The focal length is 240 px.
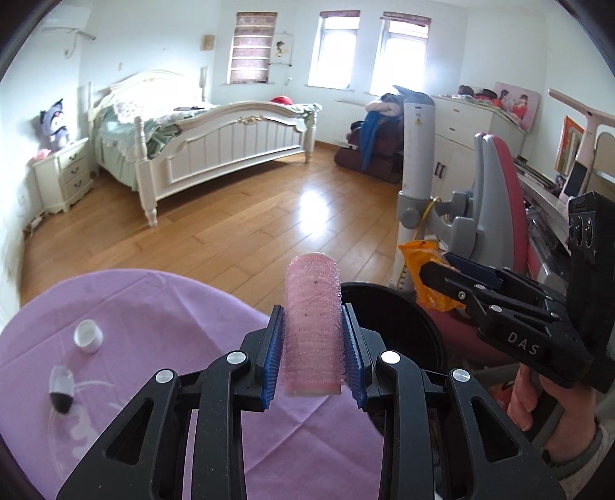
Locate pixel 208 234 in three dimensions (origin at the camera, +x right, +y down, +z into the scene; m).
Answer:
(-0.570, -0.129, 1.260)

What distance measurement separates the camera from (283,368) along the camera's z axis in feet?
0.33

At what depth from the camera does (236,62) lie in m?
2.70

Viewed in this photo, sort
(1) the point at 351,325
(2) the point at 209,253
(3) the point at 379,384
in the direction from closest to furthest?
(3) the point at 379,384, (1) the point at 351,325, (2) the point at 209,253

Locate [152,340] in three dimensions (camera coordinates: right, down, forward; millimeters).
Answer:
(-159, 84, 192)

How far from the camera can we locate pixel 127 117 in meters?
1.77

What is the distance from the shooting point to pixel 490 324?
0.296 feet

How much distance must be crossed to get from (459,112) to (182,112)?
2134 millimetres

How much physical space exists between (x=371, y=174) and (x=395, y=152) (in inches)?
14.66

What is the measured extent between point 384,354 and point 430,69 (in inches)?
134.27

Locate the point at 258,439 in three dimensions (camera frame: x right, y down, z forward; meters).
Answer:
(-0.040, 0.141, 0.142)

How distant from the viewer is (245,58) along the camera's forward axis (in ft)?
8.84

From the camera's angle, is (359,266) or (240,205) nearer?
(359,266)

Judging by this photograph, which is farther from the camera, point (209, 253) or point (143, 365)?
point (209, 253)

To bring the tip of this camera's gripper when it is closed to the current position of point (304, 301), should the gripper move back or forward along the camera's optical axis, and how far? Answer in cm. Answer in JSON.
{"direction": "back", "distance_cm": 2.1}

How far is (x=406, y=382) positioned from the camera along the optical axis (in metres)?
0.06

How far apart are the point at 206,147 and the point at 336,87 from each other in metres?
2.46

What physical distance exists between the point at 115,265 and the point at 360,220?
1550 millimetres

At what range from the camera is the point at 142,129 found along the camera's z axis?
0.92 metres

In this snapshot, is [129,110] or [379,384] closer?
[379,384]

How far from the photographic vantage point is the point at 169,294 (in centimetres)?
23.7

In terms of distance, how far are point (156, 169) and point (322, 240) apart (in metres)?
1.10

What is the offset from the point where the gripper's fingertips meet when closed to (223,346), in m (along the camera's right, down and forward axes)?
(-0.080, 0.049, 0.072)

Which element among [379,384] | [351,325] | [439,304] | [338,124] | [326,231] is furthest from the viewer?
[338,124]

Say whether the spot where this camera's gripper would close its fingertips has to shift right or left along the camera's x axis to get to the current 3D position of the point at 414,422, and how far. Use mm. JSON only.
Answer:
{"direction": "right", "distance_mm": 28}

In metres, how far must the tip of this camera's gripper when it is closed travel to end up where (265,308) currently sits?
0.82

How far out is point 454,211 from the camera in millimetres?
562
